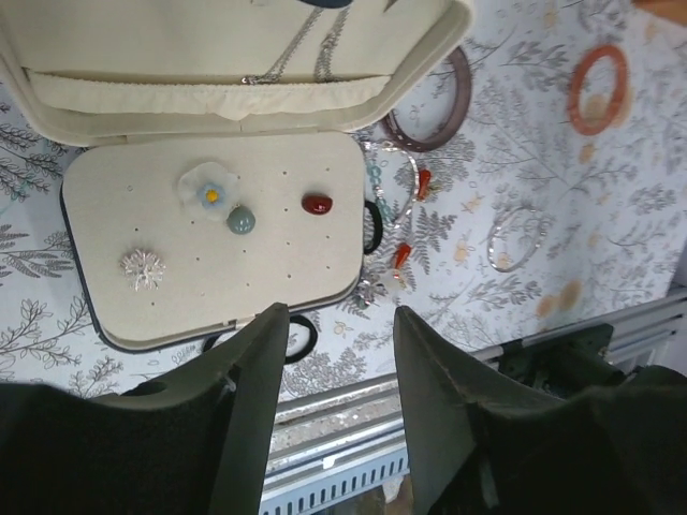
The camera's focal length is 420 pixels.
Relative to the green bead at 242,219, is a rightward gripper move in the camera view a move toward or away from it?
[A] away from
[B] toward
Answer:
[A] away from
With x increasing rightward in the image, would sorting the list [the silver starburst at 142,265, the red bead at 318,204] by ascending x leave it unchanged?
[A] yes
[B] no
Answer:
[A] yes
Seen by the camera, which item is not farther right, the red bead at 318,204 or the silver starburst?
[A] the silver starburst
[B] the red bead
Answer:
[A] the silver starburst
